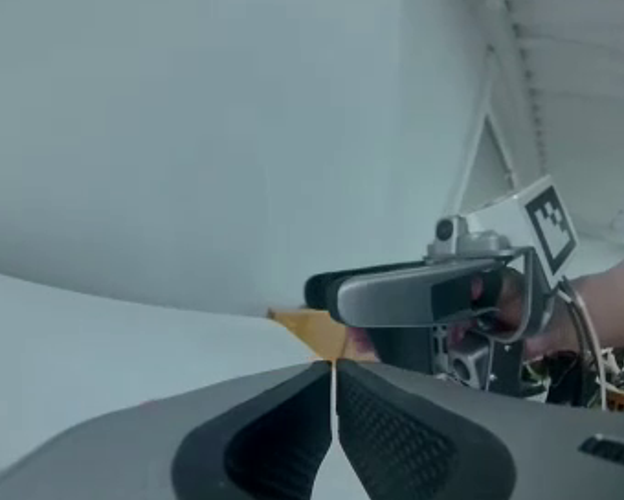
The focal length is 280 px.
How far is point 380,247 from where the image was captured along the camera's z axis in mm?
1148

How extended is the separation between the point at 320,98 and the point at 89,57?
0.57 metres

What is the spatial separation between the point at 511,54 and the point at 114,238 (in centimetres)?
224.3

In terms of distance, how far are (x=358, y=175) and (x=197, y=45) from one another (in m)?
0.63

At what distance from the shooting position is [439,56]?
3.316 feet

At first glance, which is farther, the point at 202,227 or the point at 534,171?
the point at 534,171

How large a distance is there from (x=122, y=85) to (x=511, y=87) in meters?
2.30

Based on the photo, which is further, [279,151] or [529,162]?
[529,162]

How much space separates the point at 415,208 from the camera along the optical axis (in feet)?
4.09

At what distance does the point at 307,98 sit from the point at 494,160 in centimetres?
244.2

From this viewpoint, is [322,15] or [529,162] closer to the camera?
[322,15]

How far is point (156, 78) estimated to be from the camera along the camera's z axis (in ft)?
1.47

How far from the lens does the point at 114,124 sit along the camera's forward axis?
0.43 metres

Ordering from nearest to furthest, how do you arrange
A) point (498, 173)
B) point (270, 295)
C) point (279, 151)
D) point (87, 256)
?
1. point (87, 256)
2. point (279, 151)
3. point (270, 295)
4. point (498, 173)

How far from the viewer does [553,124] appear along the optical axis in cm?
188.2

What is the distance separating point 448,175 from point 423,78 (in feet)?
1.94

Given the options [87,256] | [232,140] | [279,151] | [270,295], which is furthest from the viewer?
[270,295]

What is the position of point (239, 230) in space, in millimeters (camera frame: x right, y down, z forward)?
(-184, -47, 688)

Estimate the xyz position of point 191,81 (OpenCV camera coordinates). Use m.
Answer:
(-0.255, -0.348, 0.494)

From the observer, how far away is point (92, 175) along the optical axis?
43.9 centimetres

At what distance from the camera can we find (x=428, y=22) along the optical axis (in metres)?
0.89

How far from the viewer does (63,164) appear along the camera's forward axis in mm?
398

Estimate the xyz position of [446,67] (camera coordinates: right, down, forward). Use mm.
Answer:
(645, -863, 1072)
